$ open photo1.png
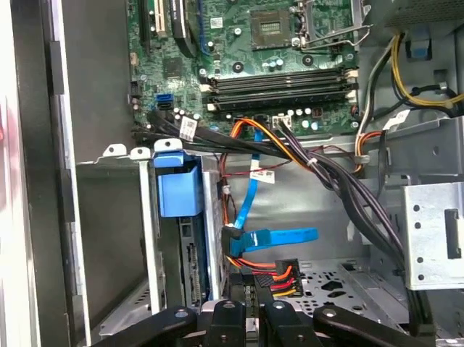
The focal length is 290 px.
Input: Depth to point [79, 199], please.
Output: ~0.206 m.
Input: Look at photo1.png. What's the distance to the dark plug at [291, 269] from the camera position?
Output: ~0.190 m.
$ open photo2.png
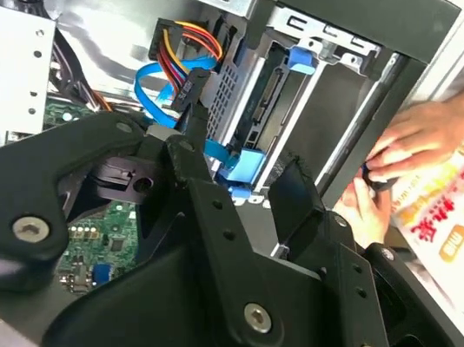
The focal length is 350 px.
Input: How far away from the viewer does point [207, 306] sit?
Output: ~0.067 m.
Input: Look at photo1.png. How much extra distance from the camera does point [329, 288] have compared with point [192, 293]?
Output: ~0.090 m.
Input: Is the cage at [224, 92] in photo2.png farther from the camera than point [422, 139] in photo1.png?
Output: Yes.
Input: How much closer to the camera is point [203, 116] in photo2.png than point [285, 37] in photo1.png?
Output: 0.161 m.
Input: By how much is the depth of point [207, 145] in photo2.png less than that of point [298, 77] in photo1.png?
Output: 0.108 m.
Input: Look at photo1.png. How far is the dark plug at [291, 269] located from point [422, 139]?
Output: ~0.127 m.
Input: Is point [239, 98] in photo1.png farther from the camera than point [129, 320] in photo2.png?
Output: Yes.
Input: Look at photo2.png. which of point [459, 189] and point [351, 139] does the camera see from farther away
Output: Point [459, 189].
